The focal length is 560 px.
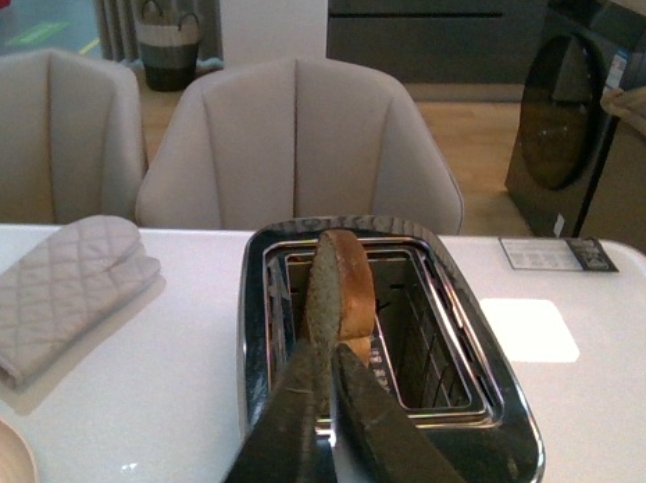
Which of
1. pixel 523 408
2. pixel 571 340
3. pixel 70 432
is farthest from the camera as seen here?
pixel 571 340

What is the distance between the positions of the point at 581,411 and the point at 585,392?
2.9 centimetres

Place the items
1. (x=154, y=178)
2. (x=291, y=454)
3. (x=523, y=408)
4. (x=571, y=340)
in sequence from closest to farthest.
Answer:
(x=291, y=454)
(x=523, y=408)
(x=571, y=340)
(x=154, y=178)

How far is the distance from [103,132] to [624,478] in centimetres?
82.4

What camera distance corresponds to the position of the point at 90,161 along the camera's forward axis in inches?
35.55

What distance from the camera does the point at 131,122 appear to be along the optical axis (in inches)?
33.96

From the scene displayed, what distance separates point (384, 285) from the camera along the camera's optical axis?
42.3cm

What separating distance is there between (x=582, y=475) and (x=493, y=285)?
0.26 meters

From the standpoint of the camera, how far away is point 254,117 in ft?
2.83

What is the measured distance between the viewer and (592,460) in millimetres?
499

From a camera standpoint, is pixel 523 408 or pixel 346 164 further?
pixel 346 164

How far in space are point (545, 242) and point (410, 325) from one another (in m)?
0.43

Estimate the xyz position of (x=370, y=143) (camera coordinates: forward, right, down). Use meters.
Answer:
(0.894, 0.074, -0.157)

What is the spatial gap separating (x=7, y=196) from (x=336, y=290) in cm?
87.1

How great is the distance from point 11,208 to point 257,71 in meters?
0.52

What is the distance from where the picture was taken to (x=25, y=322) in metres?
0.54

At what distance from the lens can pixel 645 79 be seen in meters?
1.62

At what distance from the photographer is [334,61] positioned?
895 millimetres

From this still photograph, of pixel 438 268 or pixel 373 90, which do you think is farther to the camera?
pixel 373 90

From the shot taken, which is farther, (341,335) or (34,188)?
(34,188)

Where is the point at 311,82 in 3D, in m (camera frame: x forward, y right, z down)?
(0.873, -0.018, -0.251)

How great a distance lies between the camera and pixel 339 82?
87.8cm

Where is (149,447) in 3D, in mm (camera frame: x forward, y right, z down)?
(472, -152, 180)
